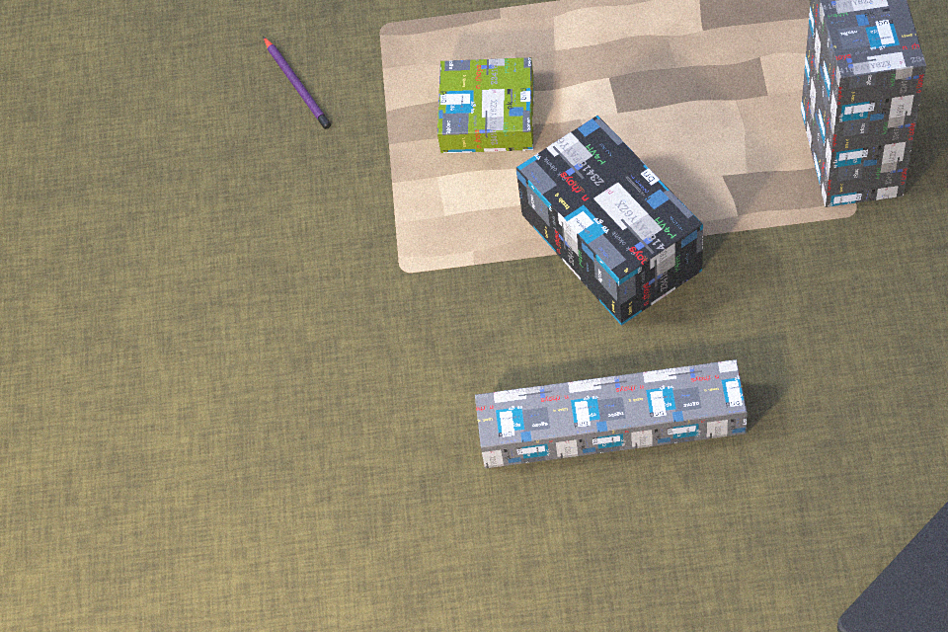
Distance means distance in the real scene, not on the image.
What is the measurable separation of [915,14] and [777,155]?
18.3cm

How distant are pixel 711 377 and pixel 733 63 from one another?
31.6 centimetres

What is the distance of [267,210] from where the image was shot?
1.54 m

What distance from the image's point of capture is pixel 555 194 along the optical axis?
4.728 ft

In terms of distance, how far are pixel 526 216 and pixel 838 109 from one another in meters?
0.27

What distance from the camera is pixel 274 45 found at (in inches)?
63.72

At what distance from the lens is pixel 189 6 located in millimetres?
1658

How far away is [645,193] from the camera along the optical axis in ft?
4.71

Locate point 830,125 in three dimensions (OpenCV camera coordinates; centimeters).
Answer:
(26.4, -14.1, 141.3)

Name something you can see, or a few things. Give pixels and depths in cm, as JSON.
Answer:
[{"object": "box", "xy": [611, 414], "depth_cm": 137.9}]

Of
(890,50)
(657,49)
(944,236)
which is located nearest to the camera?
(890,50)

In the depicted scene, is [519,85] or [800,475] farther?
[519,85]

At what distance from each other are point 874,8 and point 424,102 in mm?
391

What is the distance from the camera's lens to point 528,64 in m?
1.55

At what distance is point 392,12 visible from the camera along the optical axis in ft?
5.36

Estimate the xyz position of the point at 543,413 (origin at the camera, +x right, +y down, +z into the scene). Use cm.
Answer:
(5.1, 7.1, 138.4)

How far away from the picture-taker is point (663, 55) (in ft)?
5.19

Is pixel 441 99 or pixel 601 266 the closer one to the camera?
pixel 601 266
